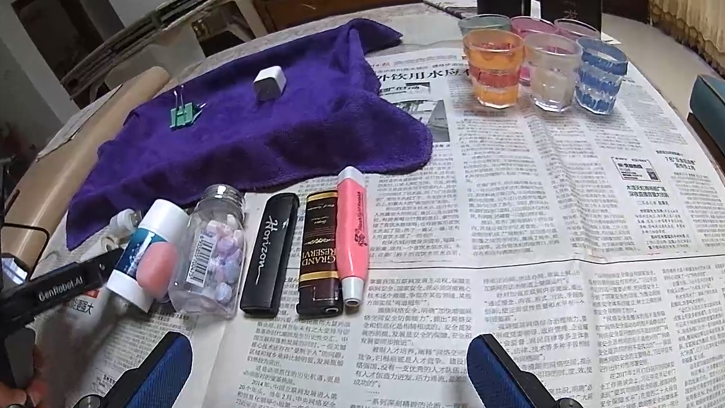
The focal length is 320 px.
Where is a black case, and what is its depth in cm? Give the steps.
Pixel: (272, 250)
Opposite edges: (252, 250), (288, 258)
Size in pixels = √((288 − 252)² + (258 − 250)²) = 37 px
Physical size ≈ 2.2 cm
Distance from the camera = focal length × physical size ÷ size in pixels = 320 × 2.2 ÷ 37 = 19.0 cm
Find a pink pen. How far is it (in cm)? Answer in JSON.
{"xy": [350, 228], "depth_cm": 16.8}
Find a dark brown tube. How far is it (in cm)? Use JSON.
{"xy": [318, 283], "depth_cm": 15.9}
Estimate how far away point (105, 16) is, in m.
2.459
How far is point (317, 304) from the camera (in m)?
0.153
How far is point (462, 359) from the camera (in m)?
0.126
